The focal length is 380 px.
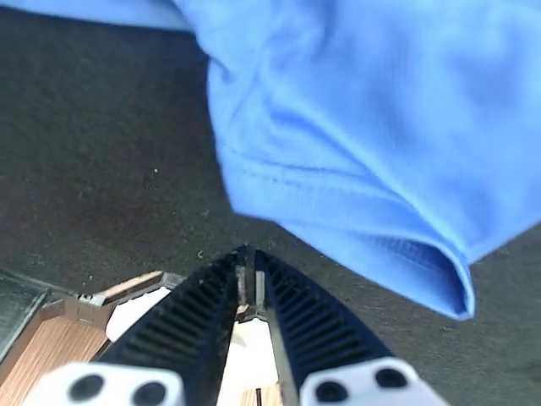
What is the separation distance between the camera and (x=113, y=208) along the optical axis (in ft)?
0.59

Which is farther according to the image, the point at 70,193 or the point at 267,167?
the point at 70,193

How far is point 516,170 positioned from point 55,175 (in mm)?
184

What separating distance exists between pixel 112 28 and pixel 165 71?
0.066ft

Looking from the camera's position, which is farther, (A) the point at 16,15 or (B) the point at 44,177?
(B) the point at 44,177

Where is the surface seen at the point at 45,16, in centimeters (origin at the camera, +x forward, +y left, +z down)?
(12.5, 7.2, -5.9)

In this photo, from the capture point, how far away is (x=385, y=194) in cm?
14.5

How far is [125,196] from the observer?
17.3 cm

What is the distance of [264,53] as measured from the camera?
0.12 metres

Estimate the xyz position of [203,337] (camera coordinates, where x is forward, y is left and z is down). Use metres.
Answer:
(0.091, 0.015, 0.033)

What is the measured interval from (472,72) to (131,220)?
0.15m

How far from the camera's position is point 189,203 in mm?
169

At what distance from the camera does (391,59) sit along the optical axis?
11.8cm

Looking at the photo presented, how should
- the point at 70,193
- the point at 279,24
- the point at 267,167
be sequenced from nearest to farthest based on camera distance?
the point at 279,24
the point at 267,167
the point at 70,193

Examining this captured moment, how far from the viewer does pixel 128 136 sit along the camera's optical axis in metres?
0.15

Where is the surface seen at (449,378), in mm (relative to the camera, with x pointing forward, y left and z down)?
(223, -106, 105)

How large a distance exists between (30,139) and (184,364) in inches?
5.01

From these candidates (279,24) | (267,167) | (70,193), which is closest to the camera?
(279,24)

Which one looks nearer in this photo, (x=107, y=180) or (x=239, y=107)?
(x=239, y=107)

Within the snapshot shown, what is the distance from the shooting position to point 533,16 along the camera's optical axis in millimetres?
102

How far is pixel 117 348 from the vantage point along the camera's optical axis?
0.09 metres
